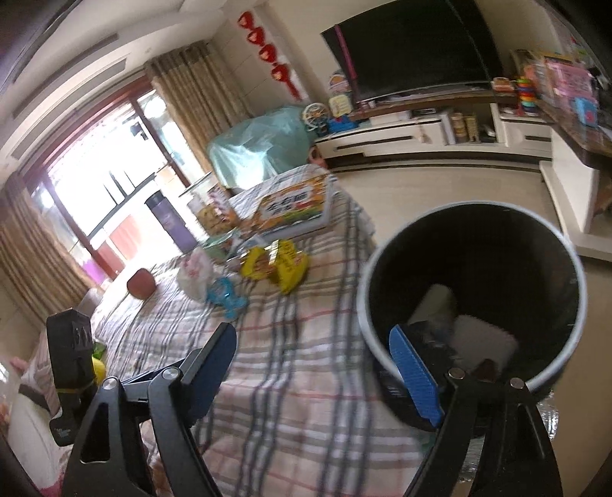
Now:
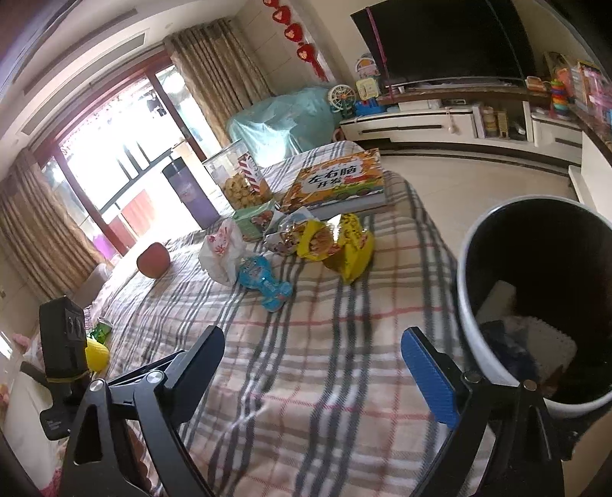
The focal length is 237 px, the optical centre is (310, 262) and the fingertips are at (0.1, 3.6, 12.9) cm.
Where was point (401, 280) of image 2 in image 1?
[323, 290]
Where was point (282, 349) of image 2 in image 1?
[237, 349]
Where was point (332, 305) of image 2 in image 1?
[272, 313]
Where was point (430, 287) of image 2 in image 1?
[343, 294]
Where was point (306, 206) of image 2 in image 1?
[261, 232]
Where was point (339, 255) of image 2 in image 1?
[275, 273]
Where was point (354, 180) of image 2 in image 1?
[303, 205]
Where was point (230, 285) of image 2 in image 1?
[202, 302]
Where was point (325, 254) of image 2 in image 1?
[265, 273]
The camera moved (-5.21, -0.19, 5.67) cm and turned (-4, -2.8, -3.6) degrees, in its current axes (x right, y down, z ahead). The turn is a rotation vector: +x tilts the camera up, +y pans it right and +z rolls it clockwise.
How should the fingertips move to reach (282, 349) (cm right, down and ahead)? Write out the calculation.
In image 1: (237, 349)
Lens distortion: too large to triangulate
Depth by eye ≈ 20.3 cm
Right of the camera ≈ -2.5 cm
Down from the camera ≈ 7.9 cm
Offset = (right, down, depth) − fingertips = (-2.5, 7.9, 20.3) − (0.1, 3.6, 12.9) = (-2.6, 4.3, 7.4) cm
Between the fingers? no
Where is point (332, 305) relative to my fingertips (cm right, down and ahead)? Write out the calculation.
In image 1: (272, 313)
Lens distortion: small
Without the rotation = (272, 313) rotated by (4, 2.8, 3.6) degrees = (282, 294)
Disparity in x = 282 − 332 = -50 px
Pixels from centre = 282 − 310 = -28 px
Depth = (focal length × move right − pixels from centre × move ahead) / disparity = (237 × (-5.21) − (-28) × 5.67) / (-50) = (-1234.77 − (-158.76)) / (-50) = -1076.01 / (-50) = 21.5 cm
Right of the camera = (x − centre x) × depth / focal length = (332 − 310) × 21.5 / 237 = 2.0 cm
Down from the camera = (y − centre y) × depth / focal length = (305 − 262) × 21.5 / 237 = 3.9 cm
Offset = (right, down, depth) − fingertips = (2.0, 3.9, 21.5) − (0.1, 3.6, 12.9) = (1.9, 0.3, 8.6) cm
Between the fingers? no
